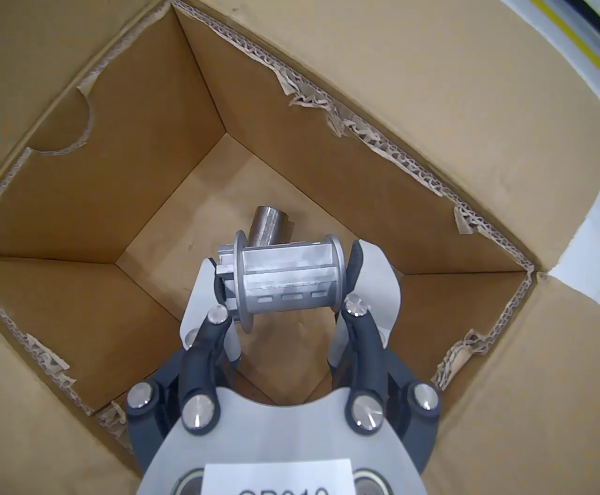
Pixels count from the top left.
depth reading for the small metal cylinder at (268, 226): 246 mm
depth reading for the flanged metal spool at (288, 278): 109 mm
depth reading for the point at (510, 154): 122 mm
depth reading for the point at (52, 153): 144 mm
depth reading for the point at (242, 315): 105 mm
